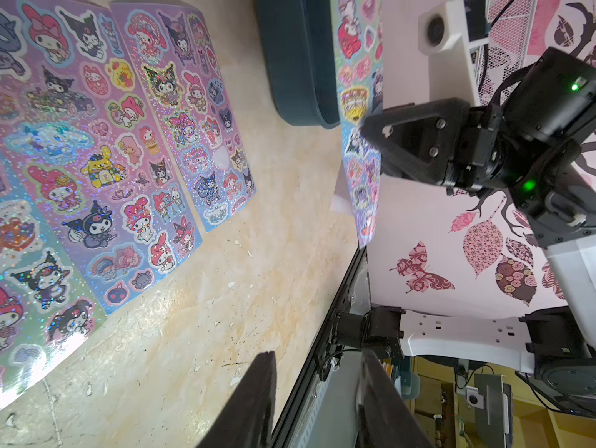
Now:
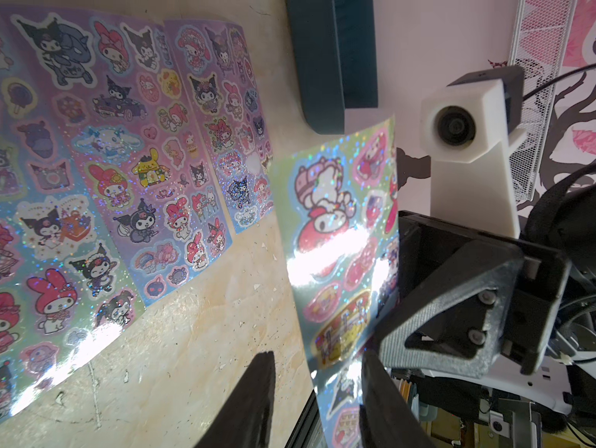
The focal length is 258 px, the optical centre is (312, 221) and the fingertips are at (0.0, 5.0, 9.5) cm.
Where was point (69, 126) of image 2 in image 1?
[0, 123]
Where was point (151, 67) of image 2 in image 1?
[97, 57]
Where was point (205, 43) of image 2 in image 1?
[160, 30]
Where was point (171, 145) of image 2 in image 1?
[126, 142]
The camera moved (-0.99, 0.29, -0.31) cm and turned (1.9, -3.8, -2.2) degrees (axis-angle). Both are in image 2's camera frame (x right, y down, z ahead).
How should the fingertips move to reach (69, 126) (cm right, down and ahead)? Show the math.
Same point in image 1: (0, 123)
Lens distortion: small
Corrected for the turn = (0, 123) rotated by (-1.9, 3.8, 2.2) degrees = (46, 129)
Parallax in x = 46 - 69 = -23 px
Pixels from centre = 46 - 312 = -266 px
Depth = (focal length * move right - pixels from centre * move ahead) / parallax = (258 * (-0.99) - (-266) * (-0.31)) / (-23) = (-255.42 - 82.46) / (-23) = -337.88 / (-23) = 14.7 cm
Right of the camera: about -13.9 cm
Down from the camera: about -5.1 cm
Offset = (right, down, depth) - fingertips = (-13.9, -5.1, 14.7) - (0.0, 5.0, 9.5) = (-13.9, -10.1, 5.2) cm
Between the fingers? no
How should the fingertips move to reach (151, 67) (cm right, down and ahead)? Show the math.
Same point in image 1: (97, 57)
Lens distortion: small
Corrected for the turn = (97, 57) rotated by (-1.9, 3.8, 2.2) degrees = (134, 69)
Parallax in x = 134 - 151 = -17 px
Pixels from centre = 134 - 312 = -178 px
Depth = (focal length * move right - pixels from centre * move ahead) / parallax = (258 * (-0.99) - (-178) * (-0.31)) / (-17) = (-255.42 - 55.18) / (-17) = -310.6 / (-17) = 18.3 cm
Right of the camera: about -11.5 cm
Down from the camera: about -10.2 cm
Offset = (right, down, depth) - fingertips = (-11.5, -10.2, 18.3) - (0.0, 5.0, 9.5) = (-11.5, -15.2, 8.8) cm
Between the fingers? no
